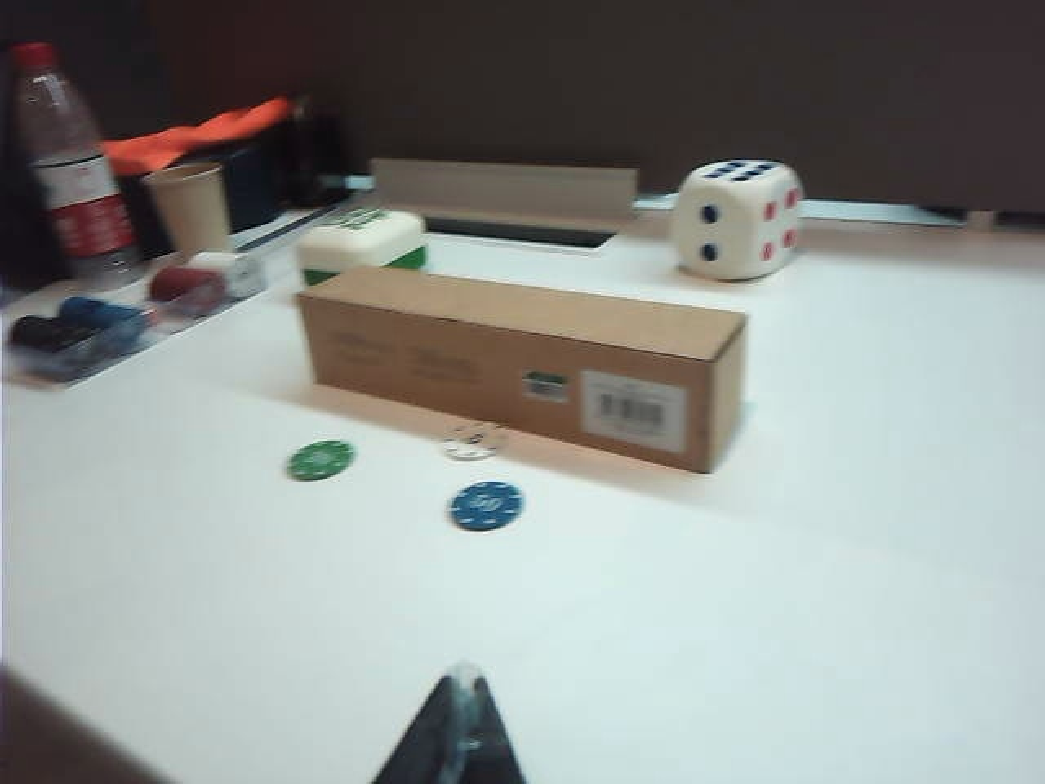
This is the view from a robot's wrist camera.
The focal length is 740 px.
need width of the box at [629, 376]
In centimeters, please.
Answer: Approximately 8.7cm.
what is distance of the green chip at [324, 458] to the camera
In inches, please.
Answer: It's roughly 17.2in from the lens.
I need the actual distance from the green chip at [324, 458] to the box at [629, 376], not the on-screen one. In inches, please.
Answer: About 7.3in apart.
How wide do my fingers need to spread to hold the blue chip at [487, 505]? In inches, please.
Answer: I'd put it at 1.5in.
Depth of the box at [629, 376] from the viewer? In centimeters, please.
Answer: Roughly 39.0cm.
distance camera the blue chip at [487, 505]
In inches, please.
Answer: Around 15.1in.
